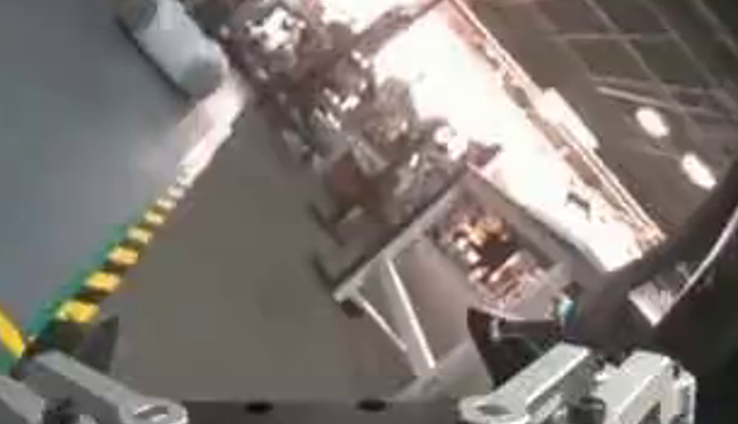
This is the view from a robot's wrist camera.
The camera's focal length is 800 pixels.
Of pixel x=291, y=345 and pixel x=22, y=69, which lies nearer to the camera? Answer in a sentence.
Pixel x=22, y=69 is the nearer one.

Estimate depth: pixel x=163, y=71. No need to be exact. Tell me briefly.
Roughly 3.8 m.

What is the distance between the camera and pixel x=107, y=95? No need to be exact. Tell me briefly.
2.7 m.

